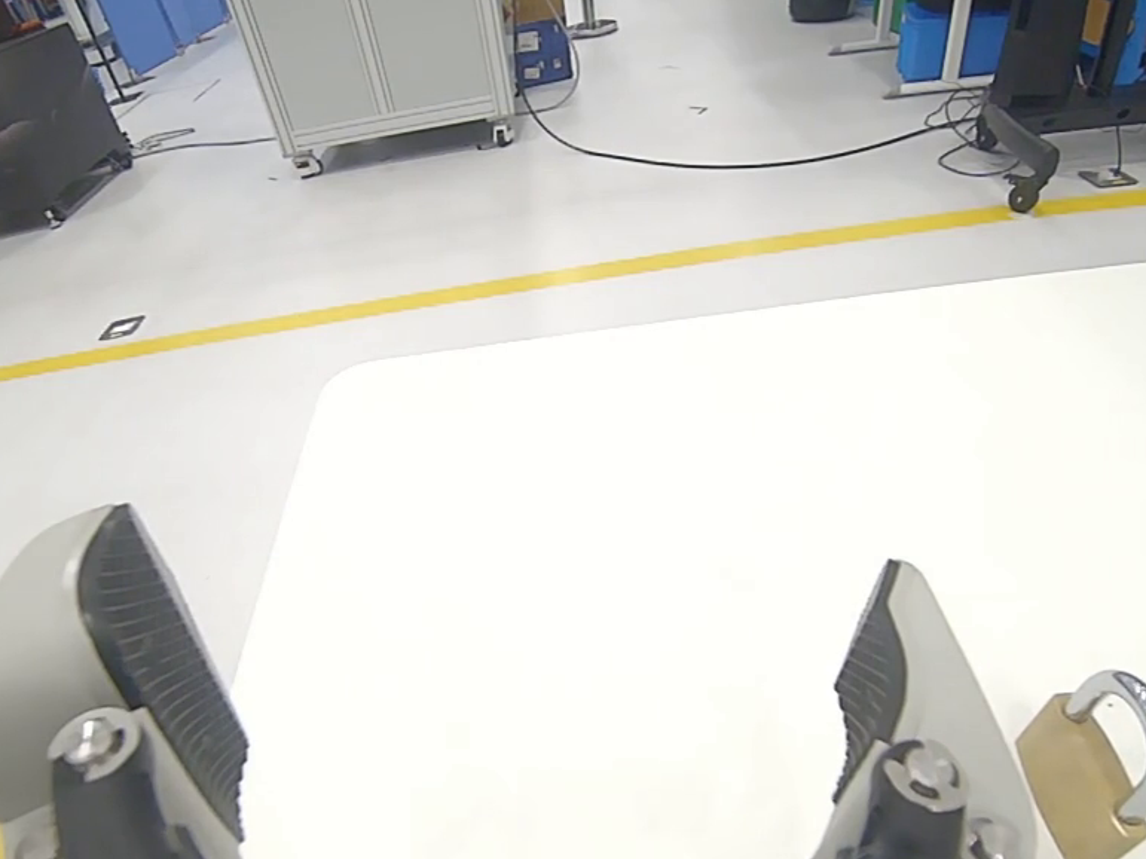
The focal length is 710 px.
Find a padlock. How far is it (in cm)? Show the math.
Location: (1085, 788)
Endpoints: (1066, 693), (1144, 838)
Apparent span = √((1144 - 1066)² + (838 - 693)²) = 165 px
Physical span ≈ 4.3 cm
Depth = focal length · physical span / apparent span = 710 · 4.3 / 165 = 18.5 cm
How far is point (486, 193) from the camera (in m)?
2.54
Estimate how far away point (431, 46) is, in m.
2.68
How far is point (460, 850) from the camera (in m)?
0.24
